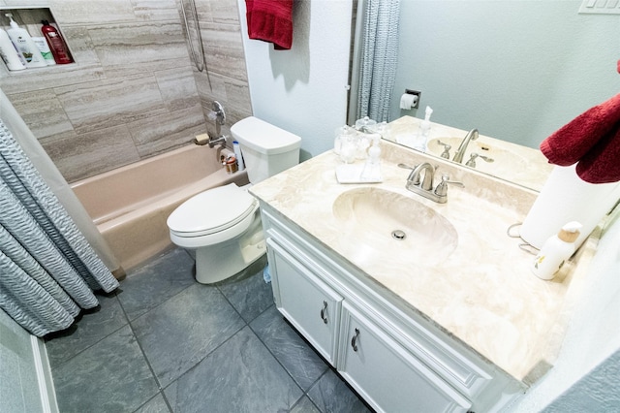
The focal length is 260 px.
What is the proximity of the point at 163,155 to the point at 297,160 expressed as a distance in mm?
1333

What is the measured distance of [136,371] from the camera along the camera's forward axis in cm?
120

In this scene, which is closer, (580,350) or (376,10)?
(580,350)

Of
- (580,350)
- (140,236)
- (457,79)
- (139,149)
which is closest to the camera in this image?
(580,350)

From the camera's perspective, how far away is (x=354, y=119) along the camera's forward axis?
118 centimetres

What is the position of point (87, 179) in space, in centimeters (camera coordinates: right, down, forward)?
(-157, -19, 187)

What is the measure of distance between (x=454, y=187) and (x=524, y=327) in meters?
0.53

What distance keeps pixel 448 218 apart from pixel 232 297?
1.21 metres

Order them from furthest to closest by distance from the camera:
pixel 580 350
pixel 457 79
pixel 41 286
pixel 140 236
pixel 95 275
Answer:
1. pixel 140 236
2. pixel 95 275
3. pixel 41 286
4. pixel 457 79
5. pixel 580 350

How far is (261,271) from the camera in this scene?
167 centimetres

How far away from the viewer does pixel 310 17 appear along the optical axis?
1102 mm

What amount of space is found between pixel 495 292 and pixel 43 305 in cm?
174

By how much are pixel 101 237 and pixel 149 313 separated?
1.63 feet

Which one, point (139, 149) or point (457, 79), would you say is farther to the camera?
point (139, 149)

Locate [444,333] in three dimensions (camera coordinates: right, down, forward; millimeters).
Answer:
(285, 271, 562)

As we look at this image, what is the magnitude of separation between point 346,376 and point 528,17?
1281mm

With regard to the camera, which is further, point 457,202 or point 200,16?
point 200,16

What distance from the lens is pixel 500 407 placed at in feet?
1.79

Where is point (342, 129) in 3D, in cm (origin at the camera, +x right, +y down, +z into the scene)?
(14, -33, 113)

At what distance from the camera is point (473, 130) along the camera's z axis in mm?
872

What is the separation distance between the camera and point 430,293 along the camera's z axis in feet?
1.99

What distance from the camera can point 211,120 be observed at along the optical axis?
223cm

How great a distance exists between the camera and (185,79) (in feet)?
6.85
